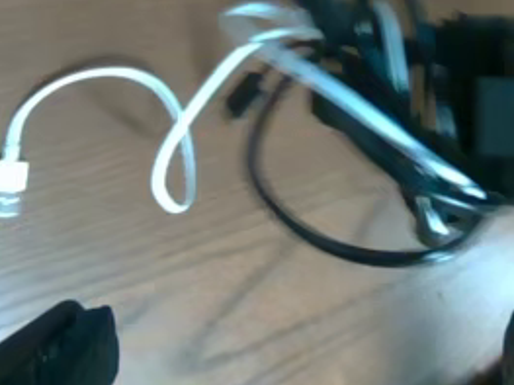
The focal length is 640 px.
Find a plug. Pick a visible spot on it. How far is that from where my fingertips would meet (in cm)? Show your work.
Where the fingertips would meet: at (308, 339), depth ≈ 9.5 cm
Plug: at (8, 171), depth ≈ 30.9 cm
Forward = object depth − fingertip depth = 30.9 − 9.5 = 21.4 cm
Right of the fingertips ≈ -14.9 cm
Down from the fingertips ≈ -0.6 cm
Total distance = √(forward² + right² + down²) = √(21.4² + (-14.9)² + (-0.6)²) = 26.1 cm
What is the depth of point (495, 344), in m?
0.587
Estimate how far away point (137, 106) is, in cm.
35.1
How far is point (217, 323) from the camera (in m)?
0.391
